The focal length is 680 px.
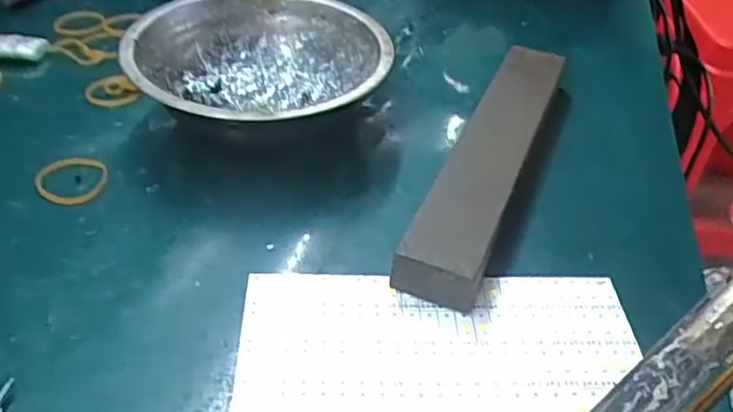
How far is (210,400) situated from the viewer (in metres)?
0.224

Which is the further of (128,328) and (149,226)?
(149,226)

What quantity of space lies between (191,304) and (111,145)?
4.36 inches

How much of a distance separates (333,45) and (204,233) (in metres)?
0.142

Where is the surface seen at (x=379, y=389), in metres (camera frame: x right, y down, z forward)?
(0.004, 0.061, 0.229)

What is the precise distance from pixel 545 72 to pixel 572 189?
7.6cm

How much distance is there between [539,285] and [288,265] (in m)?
0.100

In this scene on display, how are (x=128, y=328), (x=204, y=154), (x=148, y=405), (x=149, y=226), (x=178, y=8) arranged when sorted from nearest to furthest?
(x=148, y=405) < (x=128, y=328) < (x=149, y=226) < (x=204, y=154) < (x=178, y=8)

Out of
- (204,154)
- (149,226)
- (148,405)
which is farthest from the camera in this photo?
(204,154)

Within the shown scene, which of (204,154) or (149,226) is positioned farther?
(204,154)

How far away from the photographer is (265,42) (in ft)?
1.245

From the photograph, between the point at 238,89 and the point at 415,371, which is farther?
the point at 238,89

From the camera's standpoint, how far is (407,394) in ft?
0.749

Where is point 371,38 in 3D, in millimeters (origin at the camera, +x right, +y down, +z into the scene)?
(3, -86, 352)

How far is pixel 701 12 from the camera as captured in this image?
1.054m

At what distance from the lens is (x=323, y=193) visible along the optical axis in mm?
308

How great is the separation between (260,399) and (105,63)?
24.0 cm

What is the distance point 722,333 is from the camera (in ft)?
0.519

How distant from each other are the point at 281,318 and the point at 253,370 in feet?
0.079

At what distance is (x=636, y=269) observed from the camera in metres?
0.281

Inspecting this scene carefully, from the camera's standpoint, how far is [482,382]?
233 mm

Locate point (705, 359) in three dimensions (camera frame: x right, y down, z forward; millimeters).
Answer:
(78, 35, 157)

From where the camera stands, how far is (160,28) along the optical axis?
1.129ft
